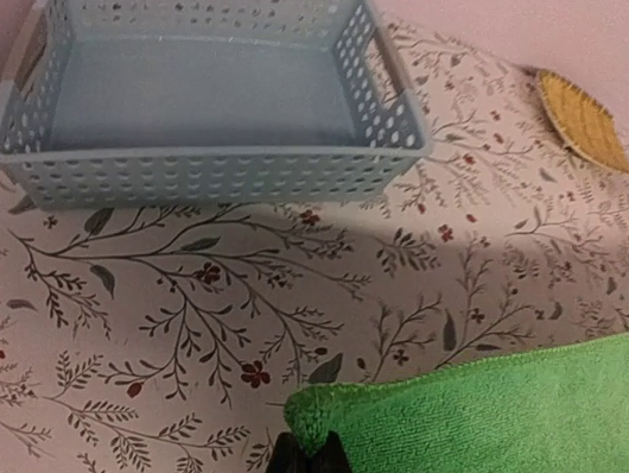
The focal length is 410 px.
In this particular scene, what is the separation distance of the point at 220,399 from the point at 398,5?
0.50 meters

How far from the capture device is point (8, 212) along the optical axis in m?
0.24

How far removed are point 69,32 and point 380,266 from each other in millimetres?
350

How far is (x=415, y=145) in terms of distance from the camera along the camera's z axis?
0.28m

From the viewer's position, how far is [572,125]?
1.687 ft

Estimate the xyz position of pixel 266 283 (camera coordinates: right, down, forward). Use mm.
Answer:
(-34, 33, 282)

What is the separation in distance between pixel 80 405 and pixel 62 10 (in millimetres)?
317

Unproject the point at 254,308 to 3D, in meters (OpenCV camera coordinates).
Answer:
(-0.041, 0.049, 0.272)

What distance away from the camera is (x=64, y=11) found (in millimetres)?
273

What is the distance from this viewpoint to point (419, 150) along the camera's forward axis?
0.871 ft

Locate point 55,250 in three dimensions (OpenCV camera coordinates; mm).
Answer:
(-181, 9, 243)

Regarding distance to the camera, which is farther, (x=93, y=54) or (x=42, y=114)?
(x=93, y=54)

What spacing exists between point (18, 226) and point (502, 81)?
0.59 metres

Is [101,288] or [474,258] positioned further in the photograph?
[474,258]

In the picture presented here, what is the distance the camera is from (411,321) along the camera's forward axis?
0.30 metres

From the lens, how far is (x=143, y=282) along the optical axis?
0.26m

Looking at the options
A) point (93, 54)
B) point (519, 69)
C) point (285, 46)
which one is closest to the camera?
point (93, 54)

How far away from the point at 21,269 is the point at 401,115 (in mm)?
300

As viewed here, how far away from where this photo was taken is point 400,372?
283 millimetres

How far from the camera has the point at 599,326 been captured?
0.37 metres

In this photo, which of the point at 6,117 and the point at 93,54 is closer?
the point at 6,117

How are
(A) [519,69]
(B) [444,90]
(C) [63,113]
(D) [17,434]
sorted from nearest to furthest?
(D) [17,434] → (C) [63,113] → (B) [444,90] → (A) [519,69]

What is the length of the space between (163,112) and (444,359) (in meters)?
0.31
